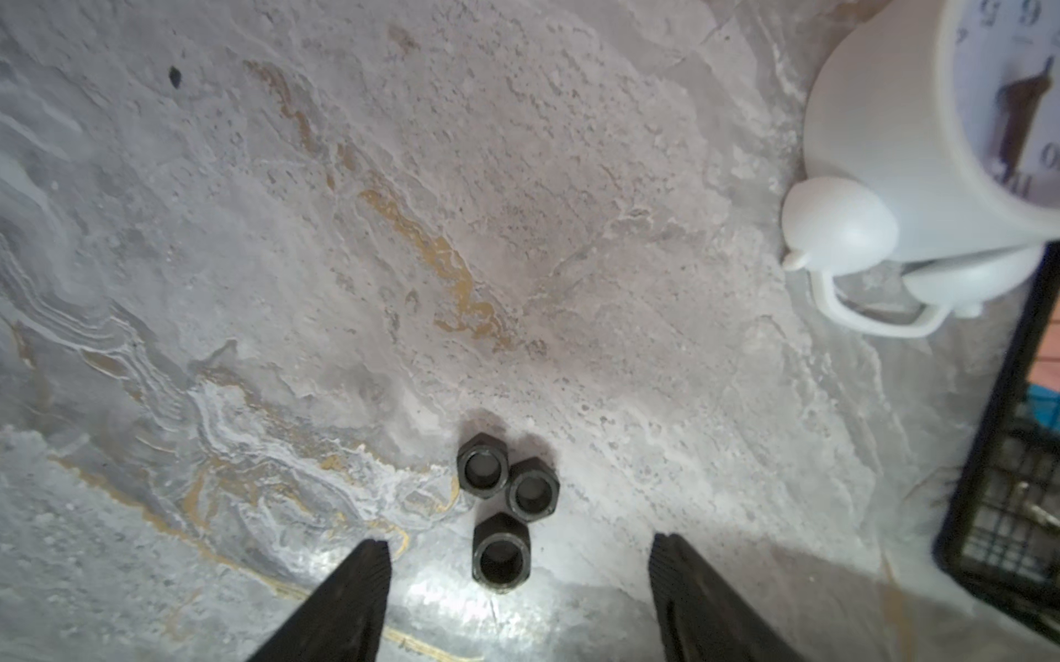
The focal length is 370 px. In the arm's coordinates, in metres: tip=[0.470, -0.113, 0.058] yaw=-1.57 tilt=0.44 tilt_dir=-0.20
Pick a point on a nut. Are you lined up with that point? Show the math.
Nut: pixel (502, 536)
Where the gripper would land: (512, 491)
Error right in the image ~ -0.003 m
Error up in the image ~ -0.015 m
Image right, in the arm's axes = (cos(yaw), sin(yaw)) = (cos(-1.57), sin(-1.57)) = (0.001, -1.000)
Image up, in the arm's axes = (-sin(yaw), cos(yaw)) = (1.000, 0.001)
Move = error right * image right + error up * image up = -0.003 * (0.001, -1.000) + (-0.015) * (1.000, 0.001) = (-0.015, 0.003) m
Target = tip + move = (0.470, -0.113) + (-0.015, 0.003) = (0.455, -0.110) m
Distance to move = sqrt((-0.015)**2 + 0.003**2) = 0.015 m
Lined up (within 0.02 m)? 0.015 < 0.02, so yes
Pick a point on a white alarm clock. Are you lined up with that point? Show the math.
White alarm clock: pixel (933, 132)
Where the gripper would land: (512, 491)
Error right in the image ~ 0.114 m
Error up in the image ~ 0.102 m
Image right, in the arm's axes = (cos(yaw), sin(yaw)) = (cos(-1.57), sin(-1.57)) = (0.001, -1.000)
Image up, in the arm's axes = (-sin(yaw), cos(yaw)) = (1.000, 0.001)
Move = error right * image right + error up * image up = 0.114 * (0.001, -1.000) + 0.102 * (1.000, 0.001) = (0.102, -0.114) m
Target = tip + move = (0.470, -0.113) + (0.102, -0.114) = (0.572, -0.227) m
Distance to move = sqrt(0.102**2 + (-0.114)**2) = 0.153 m
Lined up (within 0.02 m)? 0.153 >= 0.02, so no
